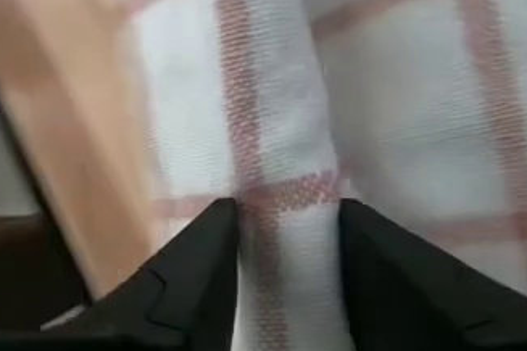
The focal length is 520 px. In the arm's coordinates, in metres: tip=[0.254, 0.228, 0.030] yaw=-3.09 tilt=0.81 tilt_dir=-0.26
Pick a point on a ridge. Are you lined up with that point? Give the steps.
Ridge: at (286, 245)
Where the gripper would land, going straight down: (295, 224)
Gap right in the image: about 0.003 m
Gap up in the image: about -0.002 m
Image right, in the arm's axes = (cos(yaw), sin(yaw)) = (cos(-3.09), sin(-3.09)) = (-0.999, -0.052)
Image up, in the arm's axes = (-sin(yaw), cos(yaw)) = (0.052, -0.999)
Move = gap right * image right + gap up * image up = 0.003 * (-0.999, -0.052) + (-0.002) * (0.052, -0.999) = (-0.003, 0.002) m
New position = tip + move = (0.254, 0.228) + (-0.003, 0.002) = (0.251, 0.230) m
Distance to move = sqrt((-0.003)^2 + 0.002^2) = 0.004 m
Lined up (within 0.02 m)? 0.004 < 0.02, so yes
